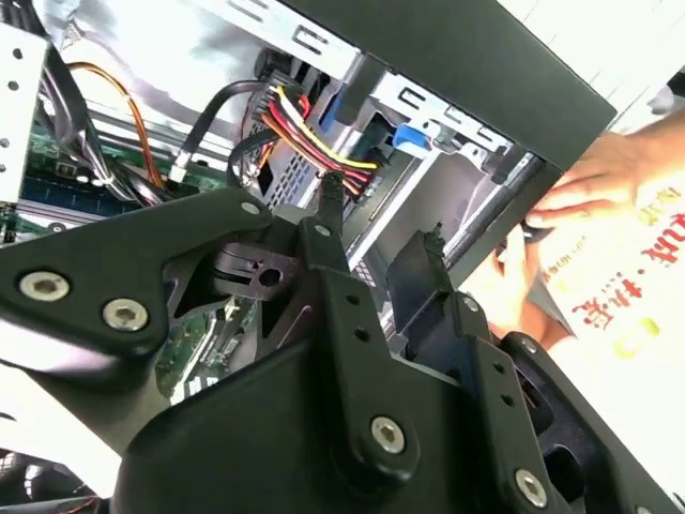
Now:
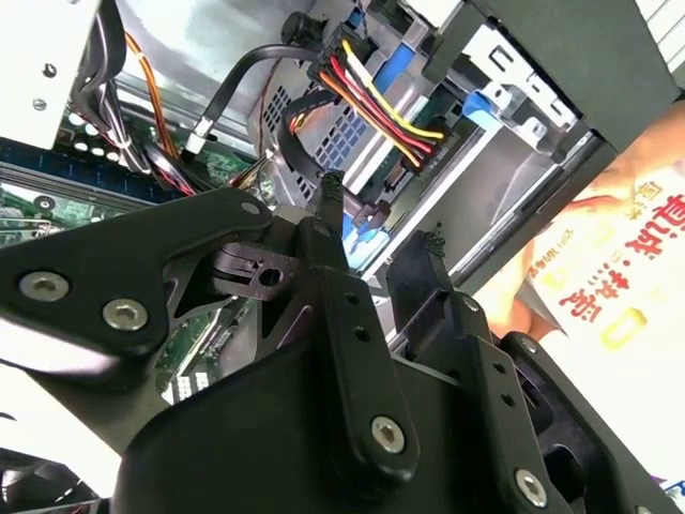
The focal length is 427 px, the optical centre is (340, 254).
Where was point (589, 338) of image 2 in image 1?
[601, 345]
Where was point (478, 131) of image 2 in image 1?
[416, 158]
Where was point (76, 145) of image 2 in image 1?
[78, 177]
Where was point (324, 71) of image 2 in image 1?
[265, 113]
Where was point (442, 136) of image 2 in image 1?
[375, 166]
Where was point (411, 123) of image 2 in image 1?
[347, 156]
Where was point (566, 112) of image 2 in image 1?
[497, 138]
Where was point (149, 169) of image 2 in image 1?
[135, 198]
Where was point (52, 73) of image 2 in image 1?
[8, 142]
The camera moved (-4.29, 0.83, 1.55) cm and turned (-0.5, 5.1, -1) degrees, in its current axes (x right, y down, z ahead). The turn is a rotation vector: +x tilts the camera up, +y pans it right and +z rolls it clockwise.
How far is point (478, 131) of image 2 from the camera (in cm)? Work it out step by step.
Match in image 1: (416, 158)
Lens distortion: small
Corrected for the turn = (416, 158) rotated by (0.5, -5.1, 1) degrees = (379, 156)
Parallax in x = 379 - 478 = -99 px
Pixels from centre = 379 - 340 = 39 px
Depth = (focal length * move right - pixels from centre * move ahead) / parallax = (427 * (-4.29) - 39 * 1.55) / (-99) = (-1831.83 - 60.45) / (-99) = -1892.28 / (-99) = 19.1 cm
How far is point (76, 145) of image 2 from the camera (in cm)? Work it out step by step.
Match in image 1: (78, 177)
Lens distortion: small
Corrected for the turn = (78, 177) rotated by (0.5, -5.1, 1) degrees = (24, 163)
Parallax in x = 24 - 76 = -52 px
Pixels from centre = 24 - 340 = -316 px
Depth = (focal length * move right - pixels from centre * move ahead) / parallax = (427 * (-4.29) - (-316) * 1.55) / (-52) = (-1831.83 - (-489.8)) / (-52) = -1342.03 / (-52) = 25.8 cm
